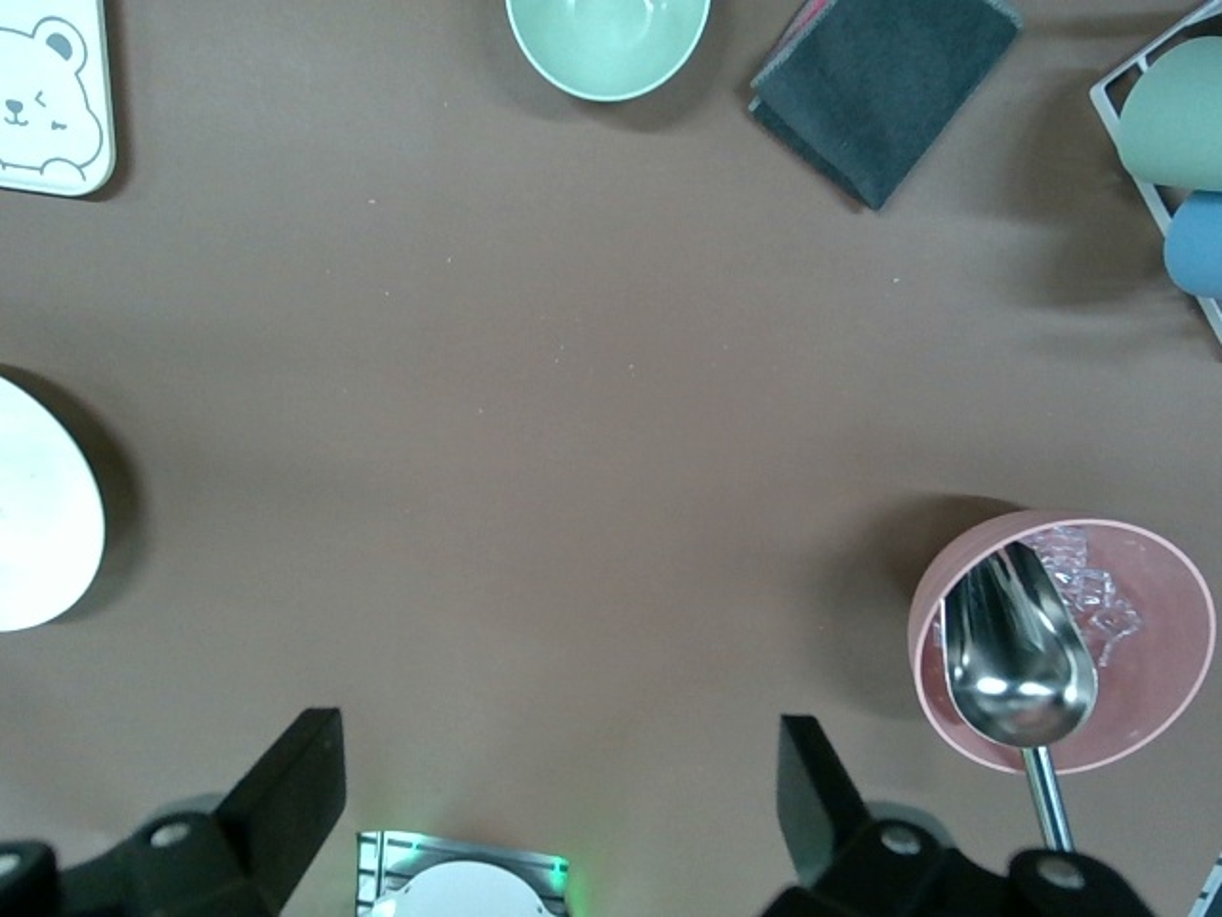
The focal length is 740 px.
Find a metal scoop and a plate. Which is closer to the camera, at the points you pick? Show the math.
Metal scoop: at (1020, 667), depth ≈ 52.0 cm
Plate: at (52, 524), depth ≈ 58.9 cm
Compare the depths: 52.0 < 58.9
Closer: metal scoop
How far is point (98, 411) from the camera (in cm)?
57.2
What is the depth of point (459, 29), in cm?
48.4
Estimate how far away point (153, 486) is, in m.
0.59
